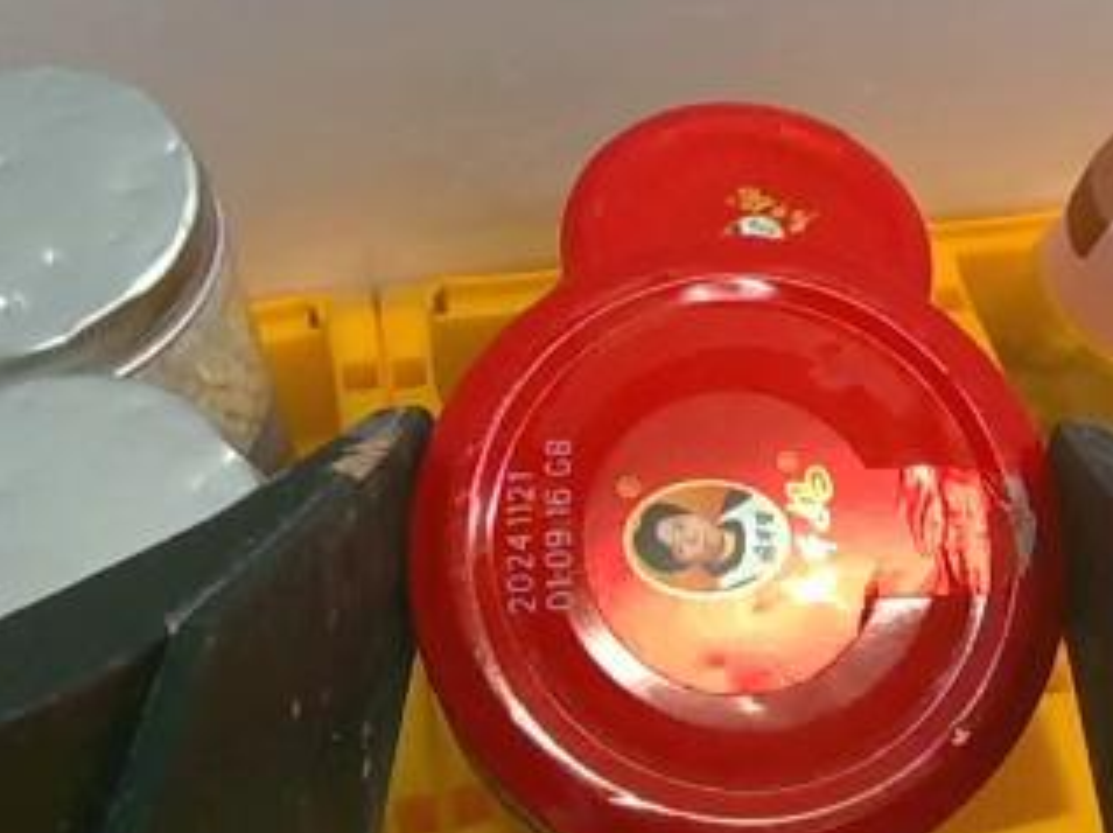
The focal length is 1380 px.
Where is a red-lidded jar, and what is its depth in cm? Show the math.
Pixel: (736, 561)
Endpoints: (421, 642), (1053, 501)
Size in the image = sqrt((1053 - 421)^2 + (642 - 501)^2) = 648 px
Real size ≈ 6.2 cm
Distance = focal length * real size / size in the image = 1380 * 6.2 / 648 = 13.2 cm
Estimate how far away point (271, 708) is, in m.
0.10
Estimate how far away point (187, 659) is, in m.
0.09
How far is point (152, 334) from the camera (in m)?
0.20
